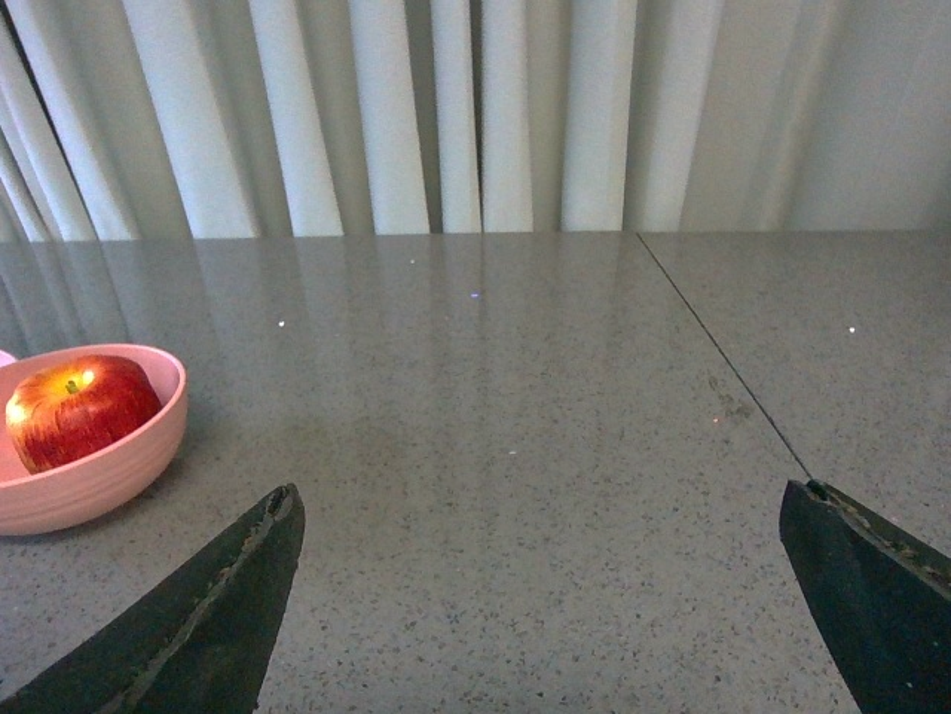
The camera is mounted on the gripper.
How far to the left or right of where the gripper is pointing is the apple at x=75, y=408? Maybe 20.9 centimetres to the left.
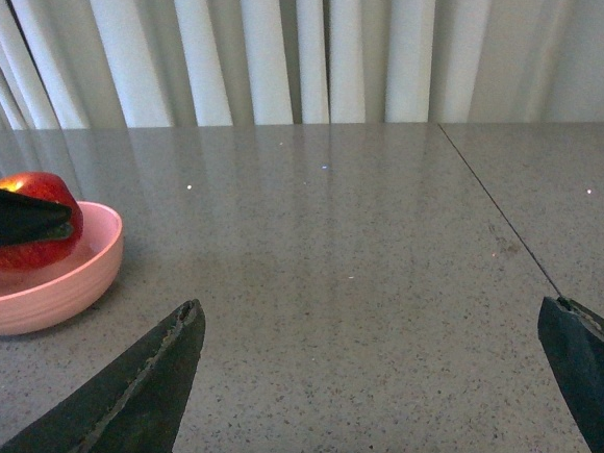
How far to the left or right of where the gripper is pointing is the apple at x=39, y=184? Maybe 19.5 centimetres to the left.
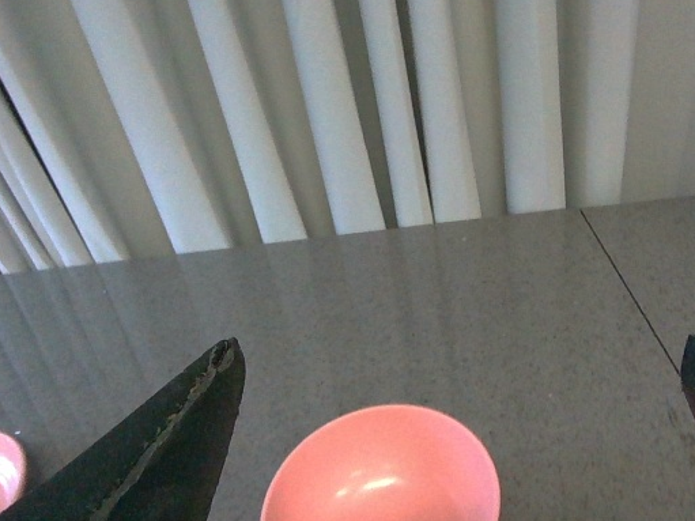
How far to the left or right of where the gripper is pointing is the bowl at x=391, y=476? Maybe 1.6 centimetres to the left.
